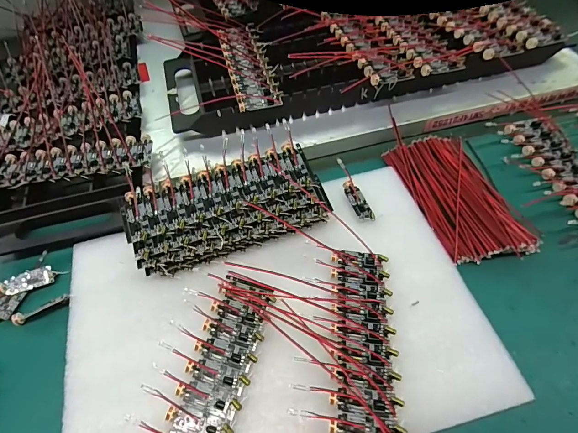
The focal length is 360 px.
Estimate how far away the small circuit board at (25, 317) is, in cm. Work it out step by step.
Edge pixels: (11, 322), (69, 300)
True size ≈ 5.2 cm
Size in pixels = √((69 - 11)² + (322 - 300)²) = 62 px
Distance = focal length · true size / size in pixels = 360 · 5.2 / 62 = 30.2 cm
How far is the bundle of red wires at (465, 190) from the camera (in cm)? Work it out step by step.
Edge pixels: (390, 107), (507, 253)
True size ≈ 17.5 cm
Size in pixels = √((507 - 390)² + (253 - 107)²) = 187 px
Distance = focal length · true size / size in pixels = 360 · 17.5 / 187 = 33.7 cm
